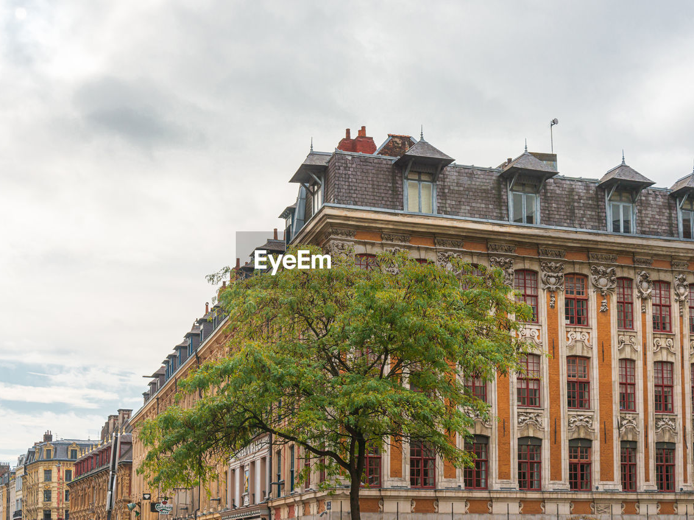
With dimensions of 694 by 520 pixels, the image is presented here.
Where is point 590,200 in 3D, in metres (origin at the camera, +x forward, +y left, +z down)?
(41.09, -10.58, -2.58)

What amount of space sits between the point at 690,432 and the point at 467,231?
12741 millimetres

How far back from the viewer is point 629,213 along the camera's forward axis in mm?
41269

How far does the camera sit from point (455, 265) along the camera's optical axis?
30838mm

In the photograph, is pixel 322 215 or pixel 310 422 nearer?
pixel 310 422

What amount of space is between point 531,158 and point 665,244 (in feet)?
22.1

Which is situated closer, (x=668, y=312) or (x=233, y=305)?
(x=233, y=305)

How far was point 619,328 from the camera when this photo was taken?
39494 millimetres

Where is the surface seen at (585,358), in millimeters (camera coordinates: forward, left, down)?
(38972, -9806, 4075)

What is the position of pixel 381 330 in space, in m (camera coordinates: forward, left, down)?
(26.62, -0.98, 1.99)

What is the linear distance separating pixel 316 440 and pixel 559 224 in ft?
55.4

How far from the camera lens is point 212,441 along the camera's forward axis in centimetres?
2860

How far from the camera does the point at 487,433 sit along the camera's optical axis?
37.0 meters

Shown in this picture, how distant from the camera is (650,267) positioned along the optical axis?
40.3 meters

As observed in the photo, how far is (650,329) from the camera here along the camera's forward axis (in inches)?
1566

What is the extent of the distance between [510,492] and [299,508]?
27.5ft

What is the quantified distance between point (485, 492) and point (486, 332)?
8.65m

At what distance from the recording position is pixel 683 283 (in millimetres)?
40600

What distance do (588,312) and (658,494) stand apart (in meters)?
7.82

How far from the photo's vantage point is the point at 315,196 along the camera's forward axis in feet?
134
